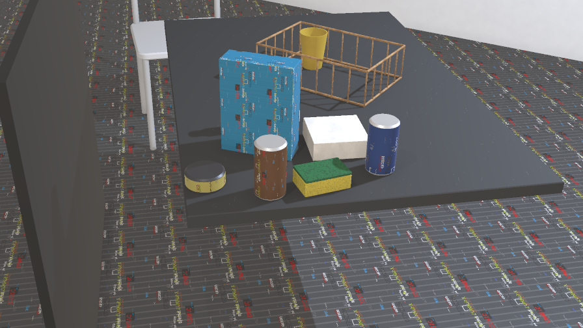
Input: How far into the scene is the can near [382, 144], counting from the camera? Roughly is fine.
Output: 5 ft
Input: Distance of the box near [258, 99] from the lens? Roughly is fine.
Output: 5 ft
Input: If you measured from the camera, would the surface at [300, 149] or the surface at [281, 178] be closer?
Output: The surface at [281, 178]
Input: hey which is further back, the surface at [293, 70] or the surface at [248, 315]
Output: The surface at [248, 315]
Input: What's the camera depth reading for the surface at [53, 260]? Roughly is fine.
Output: 5 ft
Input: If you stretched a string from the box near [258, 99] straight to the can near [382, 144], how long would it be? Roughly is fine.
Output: 1 ft
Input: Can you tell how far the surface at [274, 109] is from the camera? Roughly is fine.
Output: 5 ft
